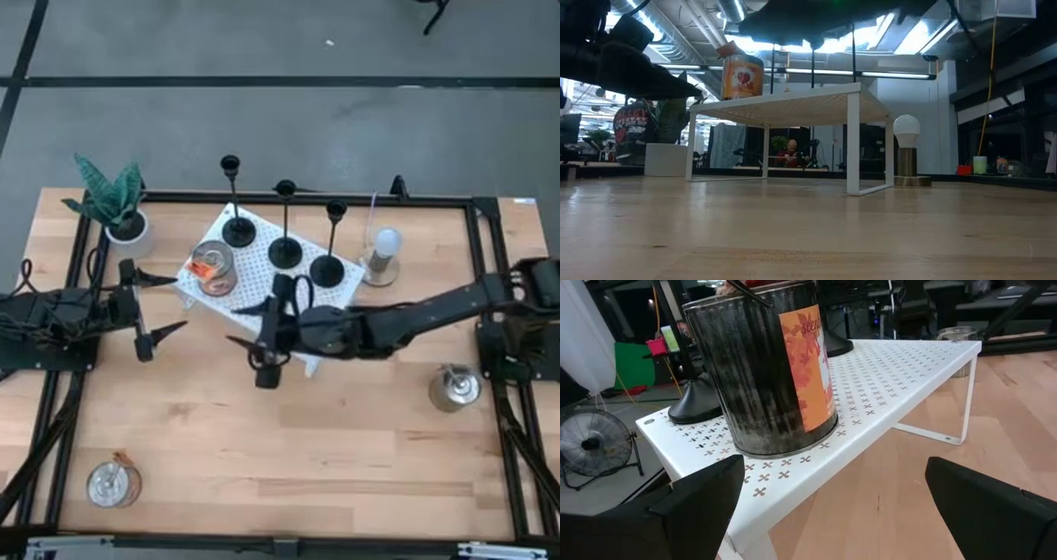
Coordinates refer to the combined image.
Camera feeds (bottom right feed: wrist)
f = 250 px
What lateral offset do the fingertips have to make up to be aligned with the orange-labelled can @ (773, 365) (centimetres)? left by 2.9
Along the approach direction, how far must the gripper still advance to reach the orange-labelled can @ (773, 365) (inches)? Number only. 1.2
